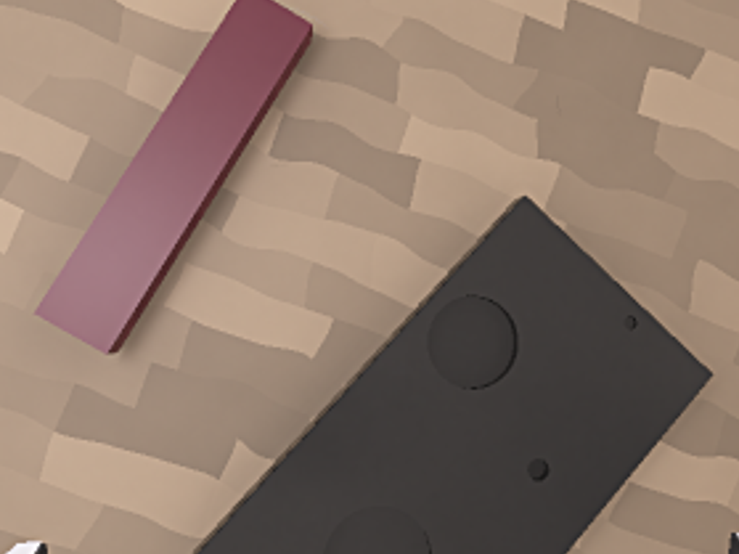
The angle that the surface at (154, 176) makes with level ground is 0°.
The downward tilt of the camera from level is 84°.
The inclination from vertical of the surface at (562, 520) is 90°.
